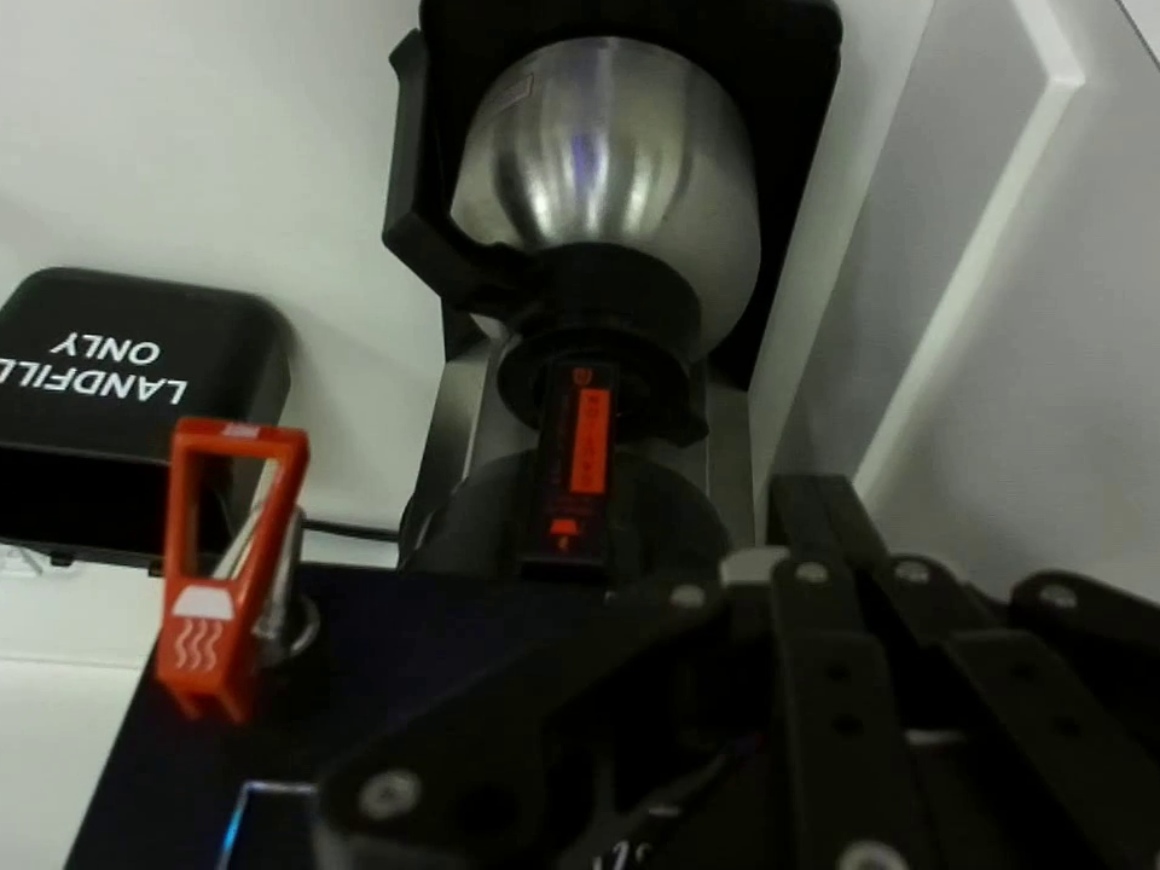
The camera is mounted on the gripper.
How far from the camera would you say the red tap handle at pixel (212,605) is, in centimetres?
18.7 cm

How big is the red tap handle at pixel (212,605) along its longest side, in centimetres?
6.0 cm

